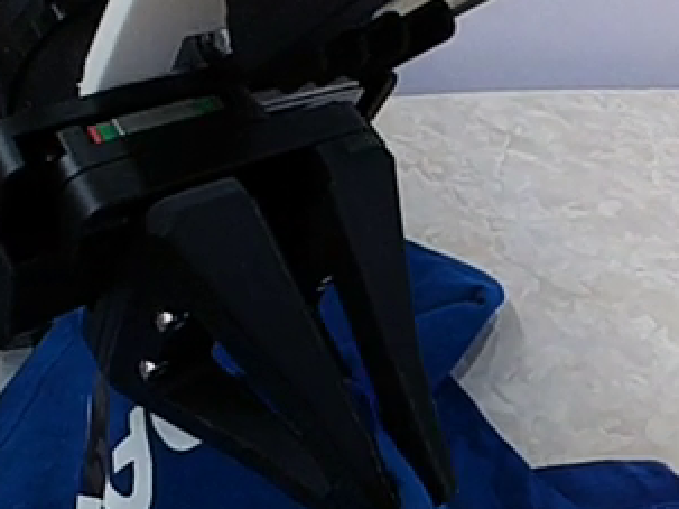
* **the surface at (527, 93) camera distance:** 0.670 m
* **straight-line distance the surface at (469, 377) to the surface at (527, 93):** 0.370 m
* **more distant of the surface at (469, 377) / the surface at (182, 306):** The surface at (469, 377)
* **sensor-to-surface at (509, 36) distance:** 0.692 m
* **the surface at (189, 431) range from camera:** 0.168 m
* **the surface at (467, 380) depth value:** 0.382 m
